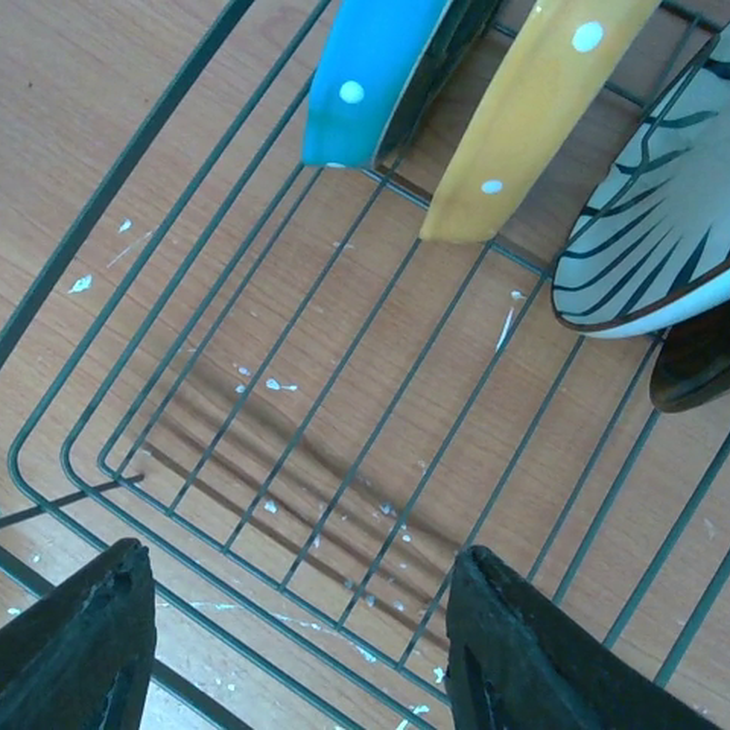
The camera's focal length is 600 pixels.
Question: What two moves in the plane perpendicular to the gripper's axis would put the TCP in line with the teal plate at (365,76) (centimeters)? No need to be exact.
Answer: right 2 cm; up 7 cm

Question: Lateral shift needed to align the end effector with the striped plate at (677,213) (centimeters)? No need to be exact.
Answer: right 14 cm

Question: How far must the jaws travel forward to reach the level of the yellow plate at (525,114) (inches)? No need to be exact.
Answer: approx. 4 in

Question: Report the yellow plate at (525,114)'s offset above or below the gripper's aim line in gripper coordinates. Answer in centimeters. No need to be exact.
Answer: up 6 cm

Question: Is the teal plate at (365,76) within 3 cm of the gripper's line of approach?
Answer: no

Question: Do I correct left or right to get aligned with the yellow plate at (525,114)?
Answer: right

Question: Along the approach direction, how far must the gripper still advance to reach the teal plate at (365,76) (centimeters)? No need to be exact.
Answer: approx. 13 cm

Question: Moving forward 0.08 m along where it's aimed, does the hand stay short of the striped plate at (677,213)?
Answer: yes

